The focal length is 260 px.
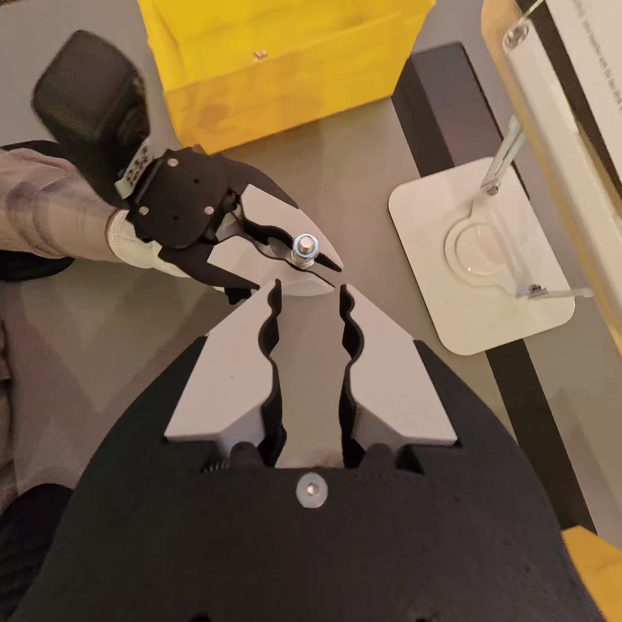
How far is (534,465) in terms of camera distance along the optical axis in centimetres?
29.2

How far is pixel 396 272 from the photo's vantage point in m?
0.33

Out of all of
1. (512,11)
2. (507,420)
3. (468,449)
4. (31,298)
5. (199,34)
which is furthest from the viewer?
(199,34)

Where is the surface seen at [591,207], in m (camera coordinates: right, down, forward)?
(0.157, -0.058, 0.146)

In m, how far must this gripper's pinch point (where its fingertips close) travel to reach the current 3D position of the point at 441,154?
0.32

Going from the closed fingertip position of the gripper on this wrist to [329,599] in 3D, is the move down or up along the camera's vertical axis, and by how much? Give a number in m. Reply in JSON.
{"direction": "down", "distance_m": 0.057}

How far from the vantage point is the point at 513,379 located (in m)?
0.30

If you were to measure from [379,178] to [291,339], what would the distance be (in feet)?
0.78

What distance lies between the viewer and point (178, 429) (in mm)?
64

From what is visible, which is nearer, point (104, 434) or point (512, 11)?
point (512, 11)

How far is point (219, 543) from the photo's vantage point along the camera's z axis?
43 millimetres

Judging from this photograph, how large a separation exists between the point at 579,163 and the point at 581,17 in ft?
0.29

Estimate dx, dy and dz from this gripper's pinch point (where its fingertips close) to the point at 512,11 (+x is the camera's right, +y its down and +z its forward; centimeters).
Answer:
(13.5, -18.7, 2.3)

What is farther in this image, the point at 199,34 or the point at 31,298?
the point at 199,34

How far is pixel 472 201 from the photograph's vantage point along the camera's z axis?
33.0 centimetres

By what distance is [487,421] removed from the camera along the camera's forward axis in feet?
0.22

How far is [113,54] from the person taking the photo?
10.5cm

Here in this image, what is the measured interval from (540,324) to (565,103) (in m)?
0.24

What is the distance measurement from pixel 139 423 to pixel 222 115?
0.35m

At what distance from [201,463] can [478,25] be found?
598 mm

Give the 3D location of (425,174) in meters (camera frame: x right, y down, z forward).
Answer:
(0.151, -0.179, 0.342)

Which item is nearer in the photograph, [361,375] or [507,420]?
[361,375]

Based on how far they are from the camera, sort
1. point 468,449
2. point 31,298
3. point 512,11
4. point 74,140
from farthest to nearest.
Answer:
point 31,298 → point 512,11 → point 74,140 → point 468,449

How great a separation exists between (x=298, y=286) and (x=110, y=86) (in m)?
0.13

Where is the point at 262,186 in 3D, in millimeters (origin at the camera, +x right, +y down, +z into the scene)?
(-36, -92, 193)

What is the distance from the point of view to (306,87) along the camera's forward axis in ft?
0.98

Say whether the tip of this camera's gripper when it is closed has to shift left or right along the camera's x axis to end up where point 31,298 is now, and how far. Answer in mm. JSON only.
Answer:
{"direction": "left", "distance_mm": 356}
